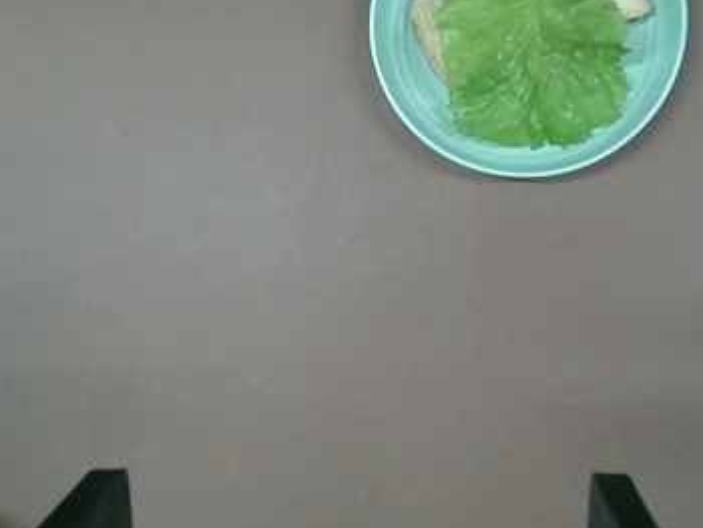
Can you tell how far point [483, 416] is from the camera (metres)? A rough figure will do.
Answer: 0.51
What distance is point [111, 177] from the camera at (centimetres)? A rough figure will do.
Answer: 55
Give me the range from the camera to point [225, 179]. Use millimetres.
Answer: 539
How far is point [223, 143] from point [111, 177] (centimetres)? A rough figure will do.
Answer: 8
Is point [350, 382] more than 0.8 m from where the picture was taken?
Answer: No
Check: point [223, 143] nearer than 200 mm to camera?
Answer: No
